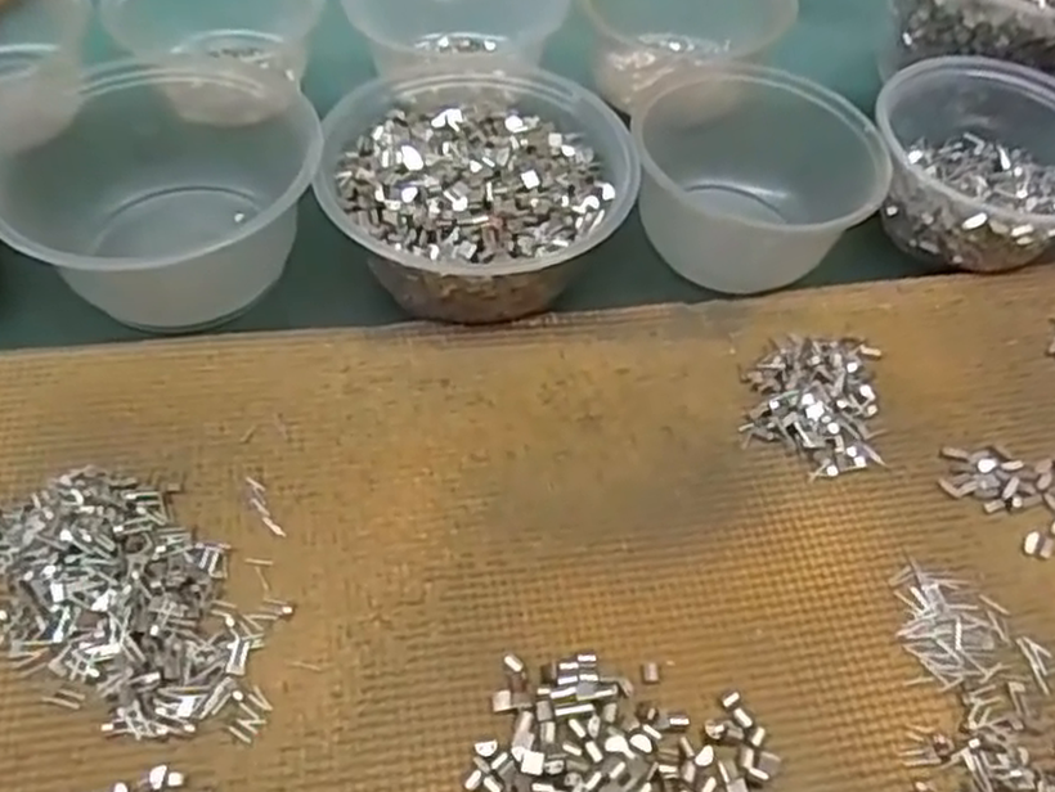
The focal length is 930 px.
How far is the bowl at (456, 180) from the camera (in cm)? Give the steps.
Edge pixels: (314, 186), (640, 186)
True span: about 14.7 cm
Apparent span = 640 - 314 = 326 px
Depth = focal length * true span / apparent span = 930 * 14.7 / 326 = 41.9 cm
